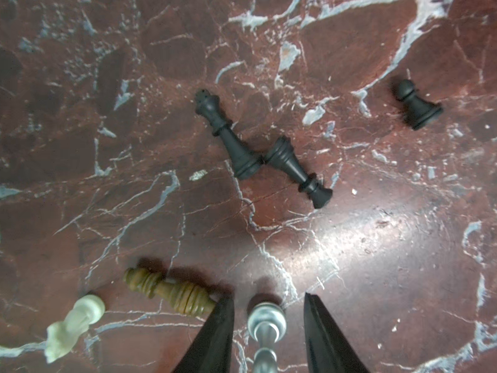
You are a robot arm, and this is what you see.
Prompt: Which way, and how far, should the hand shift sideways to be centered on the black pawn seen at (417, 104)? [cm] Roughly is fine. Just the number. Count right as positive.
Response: 7

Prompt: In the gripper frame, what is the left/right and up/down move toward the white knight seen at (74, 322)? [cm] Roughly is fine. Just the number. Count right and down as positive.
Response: [-12, 4]

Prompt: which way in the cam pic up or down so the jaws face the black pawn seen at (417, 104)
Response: up

